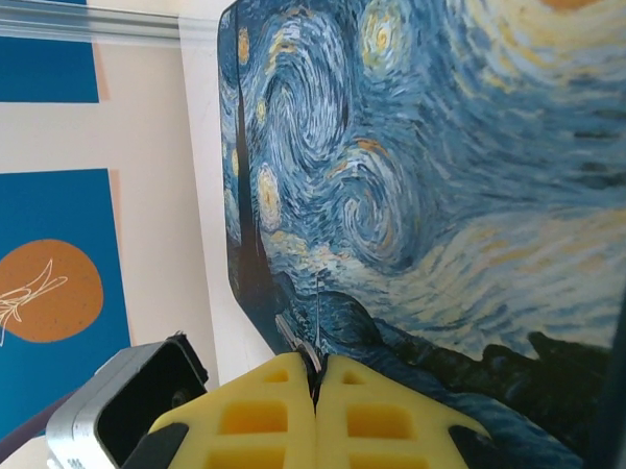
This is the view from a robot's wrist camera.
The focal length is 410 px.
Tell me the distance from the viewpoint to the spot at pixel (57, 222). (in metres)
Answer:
0.641 m
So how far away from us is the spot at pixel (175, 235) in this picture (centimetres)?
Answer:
71.7 cm
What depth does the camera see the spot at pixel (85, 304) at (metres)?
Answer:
0.660 m
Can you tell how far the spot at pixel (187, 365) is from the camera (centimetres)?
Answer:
15.9 cm
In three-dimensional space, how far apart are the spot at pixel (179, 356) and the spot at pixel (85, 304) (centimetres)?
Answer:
60.1 cm
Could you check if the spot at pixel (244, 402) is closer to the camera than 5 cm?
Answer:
no
